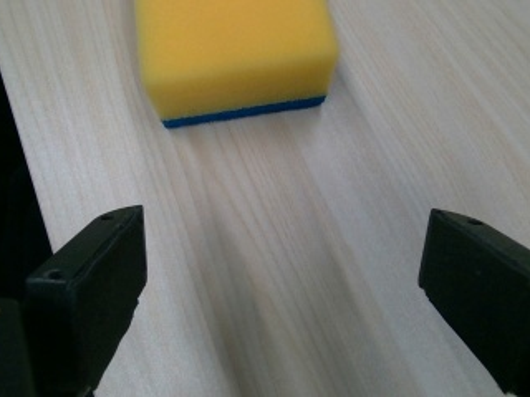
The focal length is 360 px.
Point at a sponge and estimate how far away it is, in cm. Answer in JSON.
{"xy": [237, 55], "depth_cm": 12.4}
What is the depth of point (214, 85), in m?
0.130
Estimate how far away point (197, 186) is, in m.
0.148
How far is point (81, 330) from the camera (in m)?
0.063
